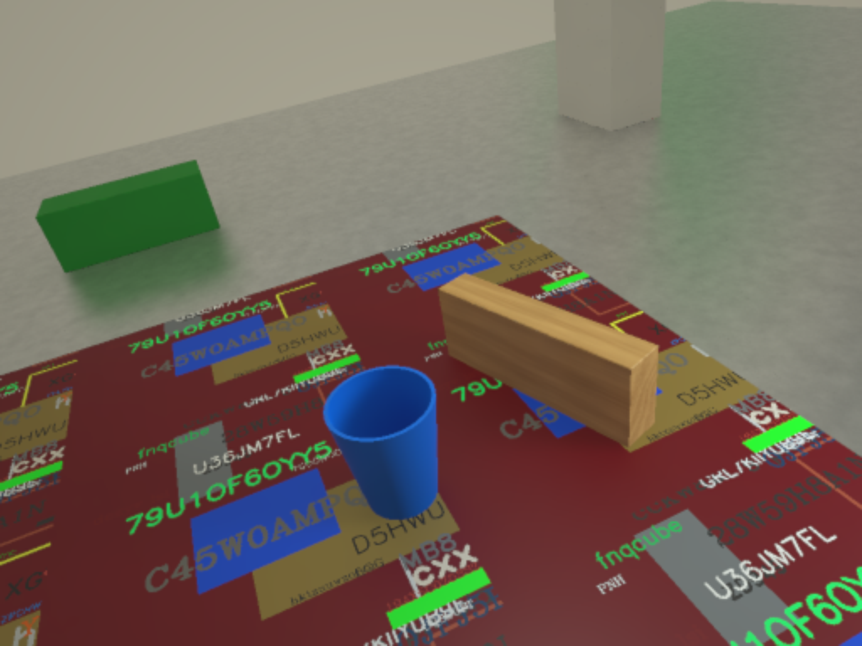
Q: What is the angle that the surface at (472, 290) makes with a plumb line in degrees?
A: About 90°.
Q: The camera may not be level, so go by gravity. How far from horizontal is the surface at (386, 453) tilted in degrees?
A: About 82°.
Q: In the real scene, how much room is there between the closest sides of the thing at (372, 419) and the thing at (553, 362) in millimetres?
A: About 113 mm.
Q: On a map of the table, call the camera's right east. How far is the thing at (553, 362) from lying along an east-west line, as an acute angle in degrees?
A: About 48°.
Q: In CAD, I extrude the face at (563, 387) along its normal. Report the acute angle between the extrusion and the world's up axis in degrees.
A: About 90°.
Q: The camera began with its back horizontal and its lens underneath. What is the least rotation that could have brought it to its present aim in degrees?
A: About 57°.
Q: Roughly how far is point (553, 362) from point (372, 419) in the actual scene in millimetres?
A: About 162 mm.
